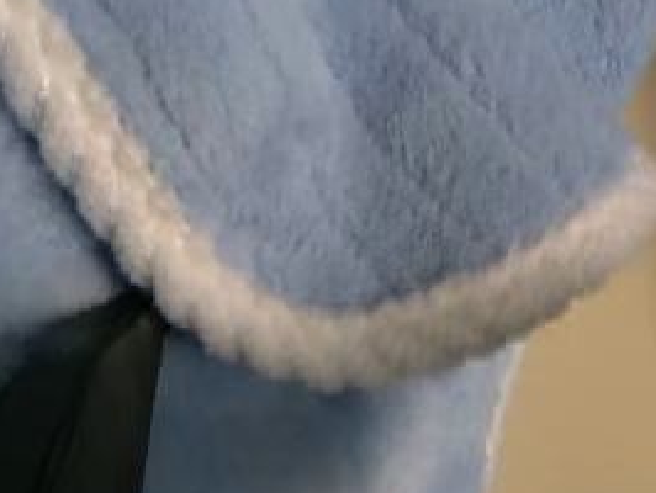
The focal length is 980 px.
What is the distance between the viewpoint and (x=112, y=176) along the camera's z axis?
117 millimetres

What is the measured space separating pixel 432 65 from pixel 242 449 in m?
0.059

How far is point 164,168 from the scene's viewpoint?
119 mm

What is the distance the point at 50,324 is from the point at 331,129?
46 millimetres

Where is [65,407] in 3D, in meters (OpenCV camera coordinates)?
(-0.024, 0.015, 0.088)

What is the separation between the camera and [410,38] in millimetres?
132

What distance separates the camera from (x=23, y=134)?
0.114 meters

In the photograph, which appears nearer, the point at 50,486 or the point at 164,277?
the point at 50,486

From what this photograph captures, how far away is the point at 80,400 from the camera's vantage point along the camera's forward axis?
0.295 ft

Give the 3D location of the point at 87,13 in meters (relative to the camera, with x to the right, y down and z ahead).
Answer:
(-0.029, -0.028, 0.115)

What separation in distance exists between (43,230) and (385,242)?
4.5cm

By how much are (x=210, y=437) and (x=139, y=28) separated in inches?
2.14

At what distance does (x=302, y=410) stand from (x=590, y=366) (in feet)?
0.446

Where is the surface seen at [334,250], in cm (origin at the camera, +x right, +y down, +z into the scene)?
(0.1, 0.0, 13.2)

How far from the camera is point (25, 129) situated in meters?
0.114

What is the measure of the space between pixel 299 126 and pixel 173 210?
21mm

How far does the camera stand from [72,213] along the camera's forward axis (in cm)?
11.8

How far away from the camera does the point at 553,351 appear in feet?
0.788

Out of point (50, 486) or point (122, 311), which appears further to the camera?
point (122, 311)

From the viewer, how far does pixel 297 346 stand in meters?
0.127
